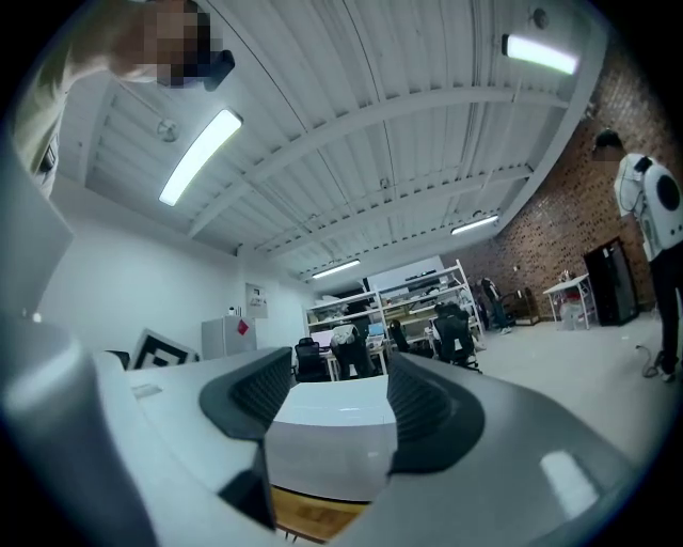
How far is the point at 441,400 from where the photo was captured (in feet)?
0.155

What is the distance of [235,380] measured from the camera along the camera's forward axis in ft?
0.162

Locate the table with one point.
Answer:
(311, 516)

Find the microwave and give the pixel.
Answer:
[326,454]
